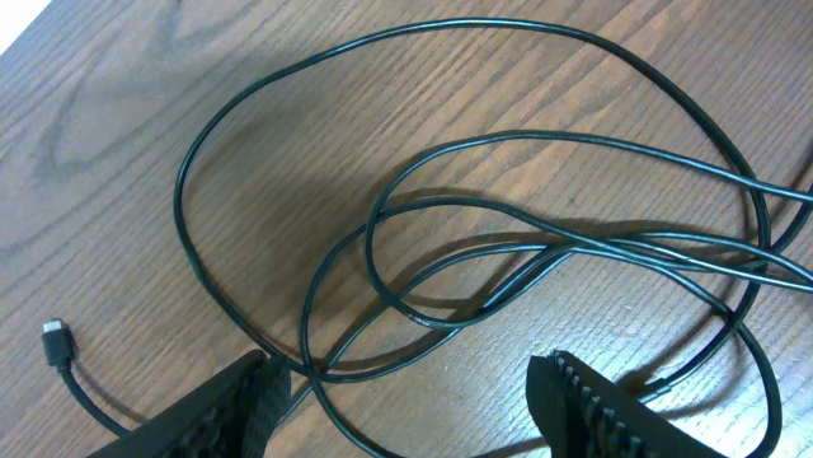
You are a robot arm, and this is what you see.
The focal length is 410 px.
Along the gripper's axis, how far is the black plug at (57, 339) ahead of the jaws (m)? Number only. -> 0.118
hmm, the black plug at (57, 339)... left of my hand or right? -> left
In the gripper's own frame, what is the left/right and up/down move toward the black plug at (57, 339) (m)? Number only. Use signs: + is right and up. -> [-0.209, -0.093]
